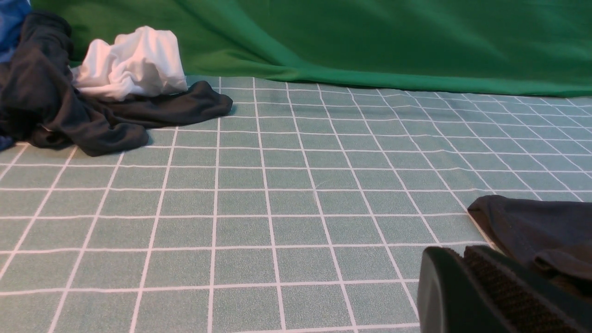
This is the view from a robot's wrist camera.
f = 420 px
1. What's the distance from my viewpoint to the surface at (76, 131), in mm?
402 mm
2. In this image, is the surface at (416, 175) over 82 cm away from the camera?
No
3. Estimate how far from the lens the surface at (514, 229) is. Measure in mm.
371 mm
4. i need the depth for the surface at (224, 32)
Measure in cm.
60.5 cm
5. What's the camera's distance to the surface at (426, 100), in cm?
63.9 cm
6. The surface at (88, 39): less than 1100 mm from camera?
Yes
